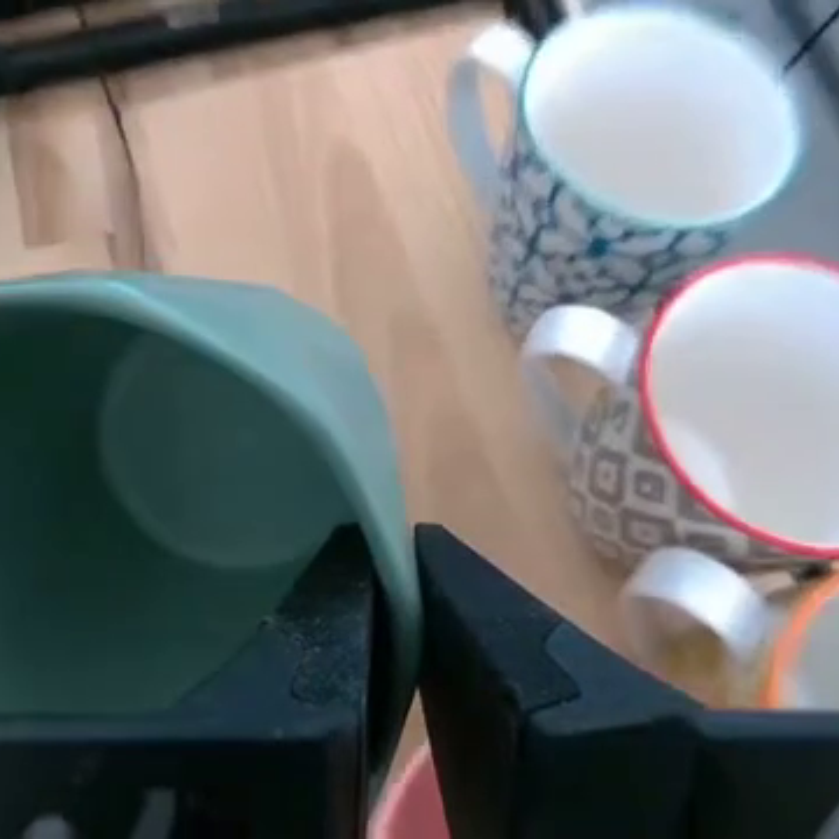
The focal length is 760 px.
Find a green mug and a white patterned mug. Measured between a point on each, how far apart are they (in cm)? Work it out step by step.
Green mug: pixel (54, 469), depth ≈ 15.2 cm
White patterned mug: pixel (774, 455), depth ≈ 19.3 cm
Difference across the image ≈ 17.0 cm
Depth difference = 19.3 - 15.2 = 4.1 cm
Distance = √(difference across the image² + depth difference²) = √(17.0² + 4.1²) = 17.5 cm
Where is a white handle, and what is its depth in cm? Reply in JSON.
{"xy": [576, 334], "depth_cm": 21.6}
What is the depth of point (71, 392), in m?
0.151
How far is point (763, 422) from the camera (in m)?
0.195
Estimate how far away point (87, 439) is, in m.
0.160
